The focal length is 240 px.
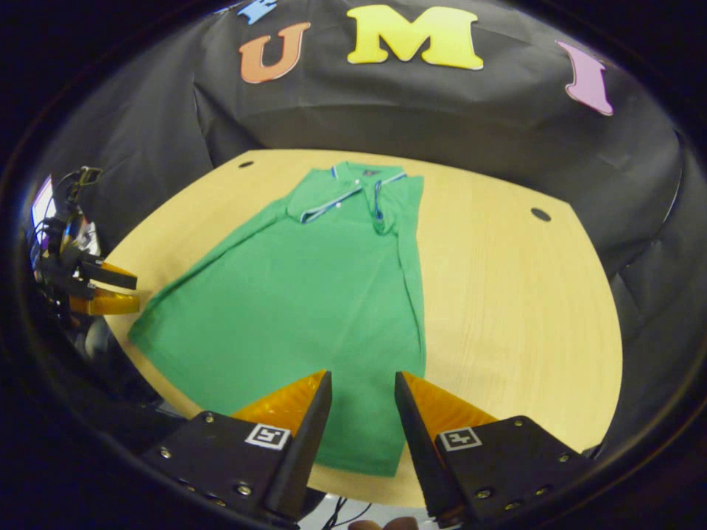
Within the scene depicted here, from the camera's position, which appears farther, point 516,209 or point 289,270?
point 516,209

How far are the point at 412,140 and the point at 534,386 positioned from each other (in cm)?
65.4

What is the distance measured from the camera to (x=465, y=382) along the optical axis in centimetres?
20.0

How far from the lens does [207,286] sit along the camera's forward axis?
1.007 feet

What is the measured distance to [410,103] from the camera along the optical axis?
0.446 m

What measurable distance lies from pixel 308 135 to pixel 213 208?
0.388 metres

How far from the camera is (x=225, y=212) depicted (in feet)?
1.526

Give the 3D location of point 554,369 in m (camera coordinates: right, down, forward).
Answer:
(0.252, 0.150, 0.186)

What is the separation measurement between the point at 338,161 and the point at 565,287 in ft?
2.050

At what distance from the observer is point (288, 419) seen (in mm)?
85

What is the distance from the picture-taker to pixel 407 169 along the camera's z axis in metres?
0.540

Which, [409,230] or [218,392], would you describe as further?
[409,230]

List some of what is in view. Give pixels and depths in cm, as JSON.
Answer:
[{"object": "wooden table", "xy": [521, 295], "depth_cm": 27.1}]

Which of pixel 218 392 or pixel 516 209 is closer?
pixel 218 392

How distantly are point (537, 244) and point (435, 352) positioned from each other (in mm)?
322

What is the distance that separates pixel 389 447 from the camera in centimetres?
15.6

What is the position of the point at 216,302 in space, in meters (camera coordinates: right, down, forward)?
(-0.192, 0.058, 0.286)

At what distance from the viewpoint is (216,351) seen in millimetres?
235
